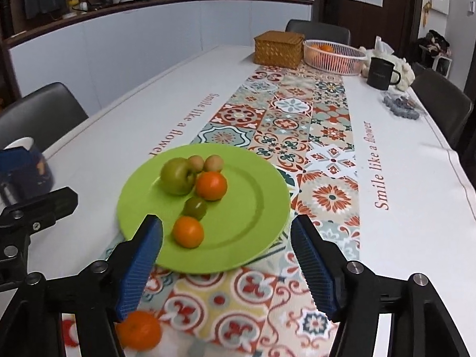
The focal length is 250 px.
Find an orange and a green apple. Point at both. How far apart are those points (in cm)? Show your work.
Orange: at (186, 231), depth ~ 24.7 cm
Green apple: at (178, 175), depth ~ 30.1 cm
Difference across the image ~ 5.7 cm
Depth difference = 30.1 - 24.7 = 5.4 cm
Straight-line distance = sqrt(difference across the image**2 + depth difference**2) = sqrt(5.7**2 + 5.4**2) = 7.9 cm
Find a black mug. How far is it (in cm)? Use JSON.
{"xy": [380, 70], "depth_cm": 65.2}
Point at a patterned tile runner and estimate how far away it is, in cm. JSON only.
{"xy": [248, 329], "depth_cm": 18.6}
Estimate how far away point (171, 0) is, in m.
1.406
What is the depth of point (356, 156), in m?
0.397
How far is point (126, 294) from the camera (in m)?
0.068
